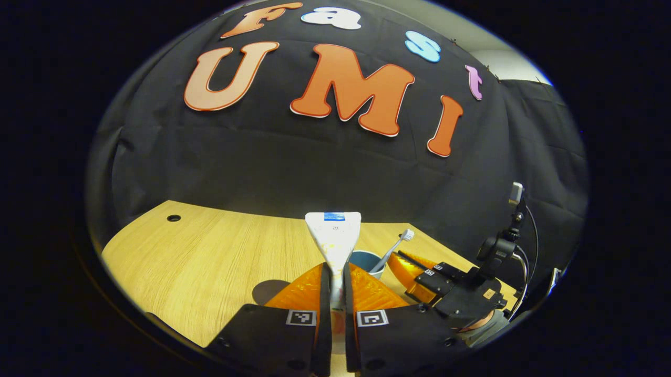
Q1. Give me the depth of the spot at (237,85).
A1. 34.8 centimeters

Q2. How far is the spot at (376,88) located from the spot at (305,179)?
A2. 42.3 centimeters

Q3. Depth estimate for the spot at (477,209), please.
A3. 58.0 centimeters

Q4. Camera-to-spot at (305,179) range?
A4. 53.8 centimeters

